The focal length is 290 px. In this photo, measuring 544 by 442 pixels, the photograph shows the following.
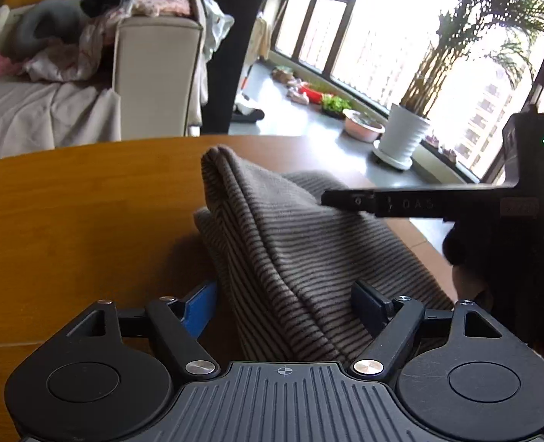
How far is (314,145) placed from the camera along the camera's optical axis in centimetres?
45.7

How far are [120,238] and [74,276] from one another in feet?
0.18

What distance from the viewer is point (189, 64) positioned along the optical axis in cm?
68.5

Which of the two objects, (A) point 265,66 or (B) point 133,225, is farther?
(A) point 265,66

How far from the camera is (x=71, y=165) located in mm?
270

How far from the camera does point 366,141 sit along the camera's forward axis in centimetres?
203.9

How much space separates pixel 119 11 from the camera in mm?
520

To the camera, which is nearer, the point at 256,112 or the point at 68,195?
the point at 68,195

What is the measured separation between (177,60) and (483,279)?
2.634ft

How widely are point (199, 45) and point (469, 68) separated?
1.82 m

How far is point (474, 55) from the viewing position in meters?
1.24

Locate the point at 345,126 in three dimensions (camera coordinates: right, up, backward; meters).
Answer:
(0.577, 0.752, -2.131)

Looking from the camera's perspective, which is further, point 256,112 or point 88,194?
point 256,112

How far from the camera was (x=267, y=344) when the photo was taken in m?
0.12

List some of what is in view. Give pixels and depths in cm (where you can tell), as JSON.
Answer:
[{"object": "wooden table", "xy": [73, 223], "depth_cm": 21.7}, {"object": "striped cloth", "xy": [298, 254]}]

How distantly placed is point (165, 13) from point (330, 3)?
2.77m

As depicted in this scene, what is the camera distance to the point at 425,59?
1.46 metres

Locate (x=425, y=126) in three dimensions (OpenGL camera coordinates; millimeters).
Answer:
(977, 606, -1568)
